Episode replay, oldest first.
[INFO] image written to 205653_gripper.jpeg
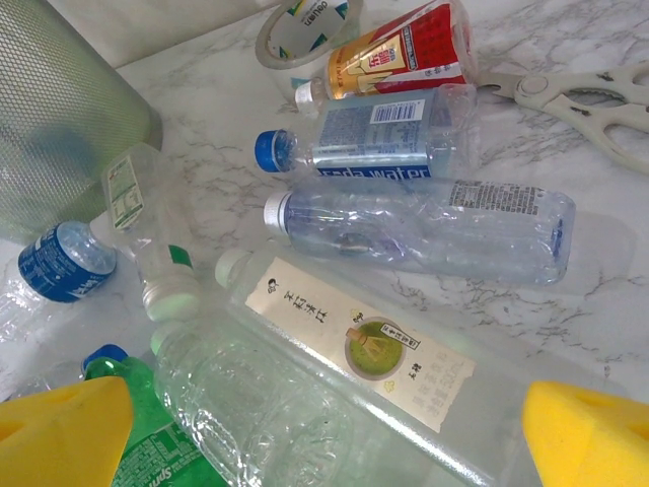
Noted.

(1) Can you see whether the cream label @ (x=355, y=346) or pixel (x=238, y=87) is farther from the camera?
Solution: pixel (x=238, y=87)
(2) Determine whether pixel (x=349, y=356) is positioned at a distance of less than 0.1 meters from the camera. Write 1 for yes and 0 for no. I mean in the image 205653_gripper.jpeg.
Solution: 0
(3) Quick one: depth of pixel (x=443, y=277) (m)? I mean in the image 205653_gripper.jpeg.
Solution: 0.246 meters
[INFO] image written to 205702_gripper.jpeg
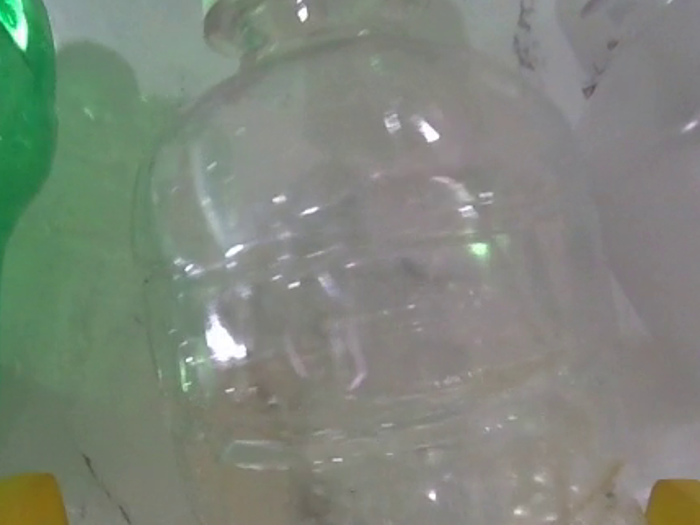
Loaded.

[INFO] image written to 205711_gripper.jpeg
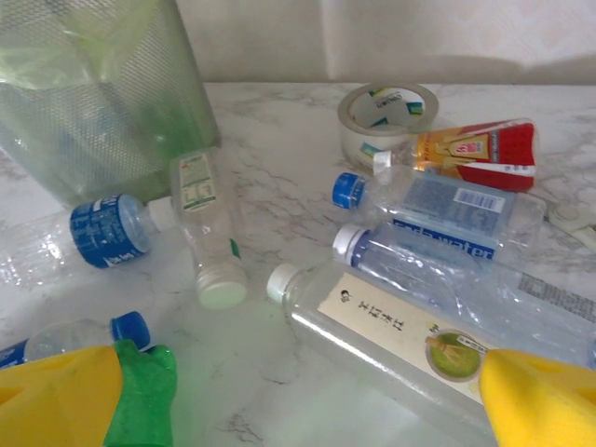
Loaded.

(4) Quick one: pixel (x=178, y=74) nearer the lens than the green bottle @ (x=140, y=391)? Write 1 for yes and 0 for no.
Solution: 0
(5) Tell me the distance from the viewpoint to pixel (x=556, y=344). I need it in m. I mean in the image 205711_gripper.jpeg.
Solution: 0.204 meters
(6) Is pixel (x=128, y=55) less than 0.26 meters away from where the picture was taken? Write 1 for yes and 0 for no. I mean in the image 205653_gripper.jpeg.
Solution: 0
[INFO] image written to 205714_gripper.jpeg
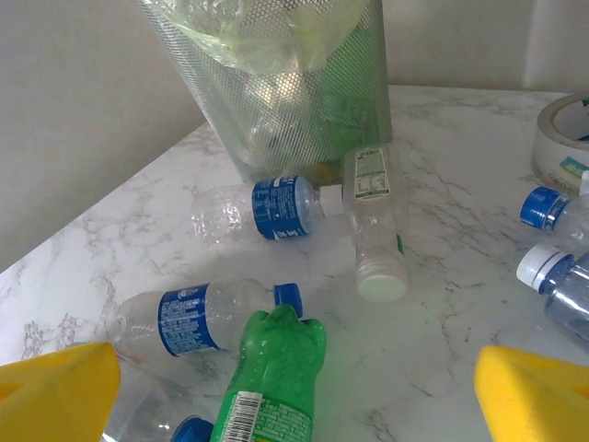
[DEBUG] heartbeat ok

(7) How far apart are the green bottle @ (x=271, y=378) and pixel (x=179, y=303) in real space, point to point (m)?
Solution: 0.108 meters
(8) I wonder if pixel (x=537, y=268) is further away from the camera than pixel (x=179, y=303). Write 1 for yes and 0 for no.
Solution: 0
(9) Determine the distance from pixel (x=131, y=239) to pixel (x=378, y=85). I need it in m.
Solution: 0.366 meters
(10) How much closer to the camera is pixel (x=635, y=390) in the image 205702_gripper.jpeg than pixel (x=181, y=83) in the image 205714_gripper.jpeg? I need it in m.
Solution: 0.597 meters
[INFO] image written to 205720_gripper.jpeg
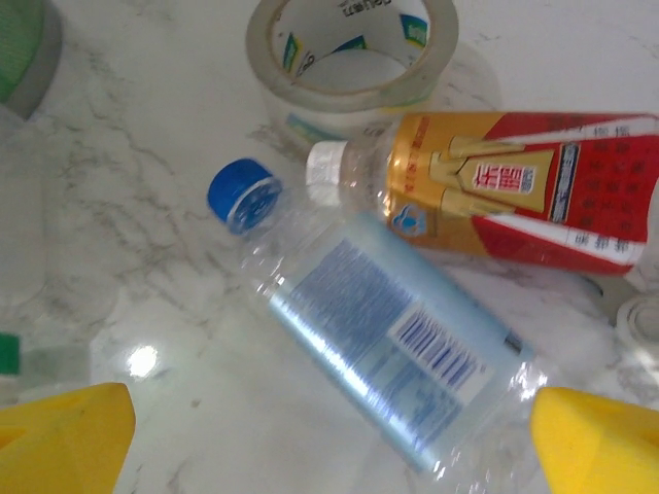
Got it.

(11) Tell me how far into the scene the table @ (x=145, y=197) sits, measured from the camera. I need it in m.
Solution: 0.228 meters
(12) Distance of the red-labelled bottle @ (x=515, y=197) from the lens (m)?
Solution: 0.141 meters
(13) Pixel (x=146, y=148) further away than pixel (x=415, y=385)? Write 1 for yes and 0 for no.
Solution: 1
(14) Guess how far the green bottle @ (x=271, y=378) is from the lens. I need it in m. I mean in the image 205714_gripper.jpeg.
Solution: 0.224 meters
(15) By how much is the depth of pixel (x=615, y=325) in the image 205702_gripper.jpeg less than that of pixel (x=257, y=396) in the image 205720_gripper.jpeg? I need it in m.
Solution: 0.058 meters
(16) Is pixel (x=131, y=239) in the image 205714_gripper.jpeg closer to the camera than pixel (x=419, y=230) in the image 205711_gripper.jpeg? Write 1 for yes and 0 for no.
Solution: 0
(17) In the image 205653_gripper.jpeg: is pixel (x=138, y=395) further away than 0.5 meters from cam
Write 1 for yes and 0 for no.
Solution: 0
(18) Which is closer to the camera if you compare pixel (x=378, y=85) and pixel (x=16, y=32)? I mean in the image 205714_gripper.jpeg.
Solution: pixel (x=378, y=85)
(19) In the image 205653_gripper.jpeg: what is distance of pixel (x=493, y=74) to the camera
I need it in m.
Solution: 0.286 meters
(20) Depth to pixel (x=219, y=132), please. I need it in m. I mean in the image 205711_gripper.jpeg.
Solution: 0.472 meters
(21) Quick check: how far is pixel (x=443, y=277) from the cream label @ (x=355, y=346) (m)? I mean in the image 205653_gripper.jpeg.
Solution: 0.086 meters
